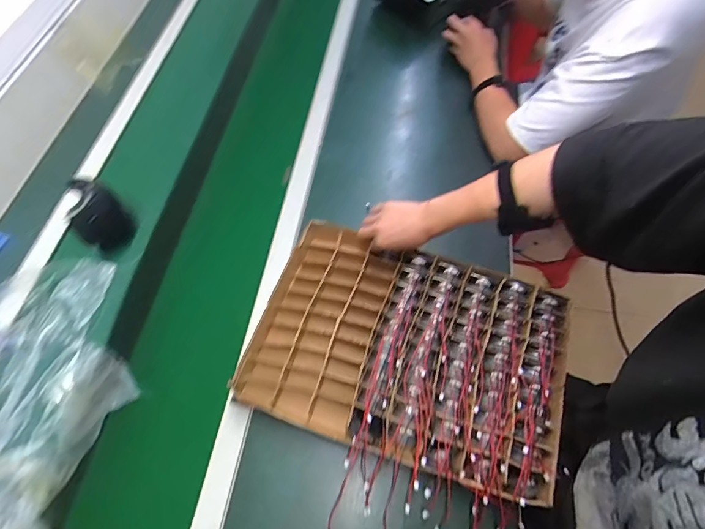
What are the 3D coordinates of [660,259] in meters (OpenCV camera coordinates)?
(0.281, -0.005, 0.356)

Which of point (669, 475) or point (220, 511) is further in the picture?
point (220, 511)

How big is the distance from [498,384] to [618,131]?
1.166 feet

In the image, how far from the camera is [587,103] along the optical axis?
671mm

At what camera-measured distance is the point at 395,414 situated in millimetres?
551

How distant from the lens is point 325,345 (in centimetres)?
59.8

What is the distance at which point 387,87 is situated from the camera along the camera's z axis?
911 millimetres

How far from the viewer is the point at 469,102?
86.5cm

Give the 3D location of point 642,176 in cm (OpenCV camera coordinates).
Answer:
(25.0, -7.6, 33.7)

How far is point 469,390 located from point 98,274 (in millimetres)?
659

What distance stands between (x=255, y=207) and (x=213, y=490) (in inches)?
19.37

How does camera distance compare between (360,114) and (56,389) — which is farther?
(360,114)

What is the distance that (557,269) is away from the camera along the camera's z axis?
1.36 m

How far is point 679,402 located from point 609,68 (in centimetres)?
57.5

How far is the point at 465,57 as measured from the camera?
920 mm

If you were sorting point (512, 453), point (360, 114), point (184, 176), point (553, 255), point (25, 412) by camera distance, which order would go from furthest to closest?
point (553, 255), point (360, 114), point (184, 176), point (25, 412), point (512, 453)

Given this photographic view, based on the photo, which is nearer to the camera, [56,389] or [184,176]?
[56,389]

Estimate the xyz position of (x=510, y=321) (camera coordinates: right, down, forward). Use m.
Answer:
(0.244, 0.089, 0.606)

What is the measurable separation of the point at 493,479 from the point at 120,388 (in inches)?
22.44

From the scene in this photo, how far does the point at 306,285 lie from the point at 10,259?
24.03 inches

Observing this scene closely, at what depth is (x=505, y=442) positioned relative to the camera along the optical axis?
52.4 cm

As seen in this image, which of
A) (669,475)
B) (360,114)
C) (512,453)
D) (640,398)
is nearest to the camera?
(669,475)

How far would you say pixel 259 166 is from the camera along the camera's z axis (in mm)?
791
